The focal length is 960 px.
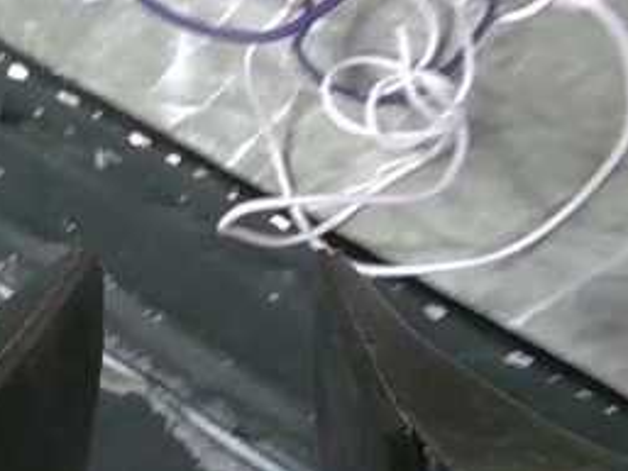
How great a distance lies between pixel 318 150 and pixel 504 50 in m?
0.05

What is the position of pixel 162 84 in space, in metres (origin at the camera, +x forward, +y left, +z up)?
(0.230, 0.037, 0.037)

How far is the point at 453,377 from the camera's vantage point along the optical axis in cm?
9.6

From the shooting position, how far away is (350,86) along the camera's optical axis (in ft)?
0.70

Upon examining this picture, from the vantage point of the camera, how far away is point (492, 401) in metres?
0.09

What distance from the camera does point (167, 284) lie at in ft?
0.82

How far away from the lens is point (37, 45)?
9.41 inches

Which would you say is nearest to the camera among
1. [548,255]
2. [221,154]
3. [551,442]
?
[551,442]

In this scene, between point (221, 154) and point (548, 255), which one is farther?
point (221, 154)

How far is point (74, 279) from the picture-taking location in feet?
0.40

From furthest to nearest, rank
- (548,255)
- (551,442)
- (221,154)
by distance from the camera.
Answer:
(221,154) → (548,255) → (551,442)

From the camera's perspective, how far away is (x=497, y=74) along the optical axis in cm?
20.1

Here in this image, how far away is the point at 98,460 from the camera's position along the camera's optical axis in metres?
0.27

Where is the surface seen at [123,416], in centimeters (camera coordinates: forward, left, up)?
(26.6, 5.3, -4.9)

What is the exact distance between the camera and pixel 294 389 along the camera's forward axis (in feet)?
0.81

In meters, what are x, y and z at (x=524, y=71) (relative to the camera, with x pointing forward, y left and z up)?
(0.199, -0.043, 0.034)

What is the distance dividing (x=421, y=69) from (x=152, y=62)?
0.218 feet

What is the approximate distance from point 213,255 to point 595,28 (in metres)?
0.10

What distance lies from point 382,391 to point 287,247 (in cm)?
14.4

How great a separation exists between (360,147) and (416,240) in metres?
0.03

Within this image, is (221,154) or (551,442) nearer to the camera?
(551,442)

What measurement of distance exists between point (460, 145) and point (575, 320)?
4.5 cm

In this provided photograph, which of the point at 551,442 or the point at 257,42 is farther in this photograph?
the point at 257,42
